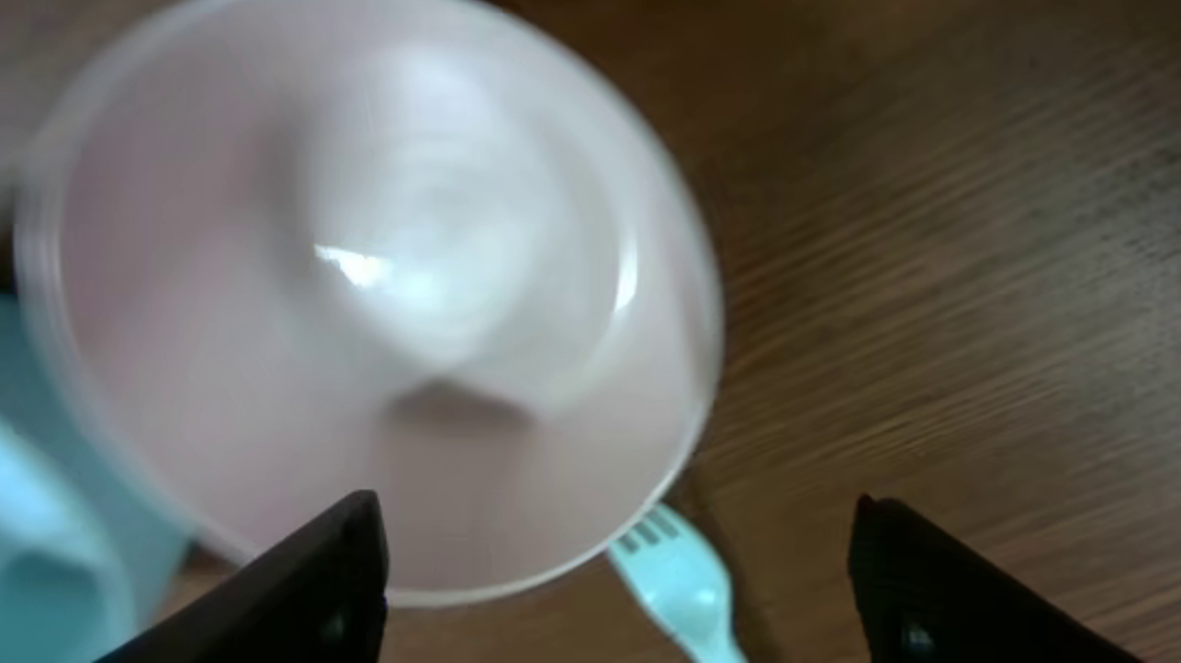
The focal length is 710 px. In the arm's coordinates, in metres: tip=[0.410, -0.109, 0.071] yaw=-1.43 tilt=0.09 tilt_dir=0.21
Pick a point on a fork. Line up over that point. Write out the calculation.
Fork: at (666, 560)
Going straight down, the gripper lands at: (640, 294)
Gap right in the picture: about 0.007 m
Gap up in the picture: about -0.077 m
Picture right, in the arm's axes = (cos(yaw), sin(yaw)) = (cos(-1.43), sin(-1.43)) = (0.140, -0.990)
Picture up, in the arm's axes = (-sin(yaw), cos(yaw)) = (0.990, 0.140)
Move = gap right * picture right + gap up * picture up = 0.007 * (0.140, -0.990) + (-0.077) * (0.990, 0.140) = (-0.075, -0.018) m
New position = tip + move = (0.410, -0.109) + (-0.075, -0.018) = (0.335, -0.127) m
Length of the move = sqrt((-0.075)^2 + (-0.018)^2) = 0.077 m
Lined up already (within 0.02 m)? 0.077 >= 0.02, so no
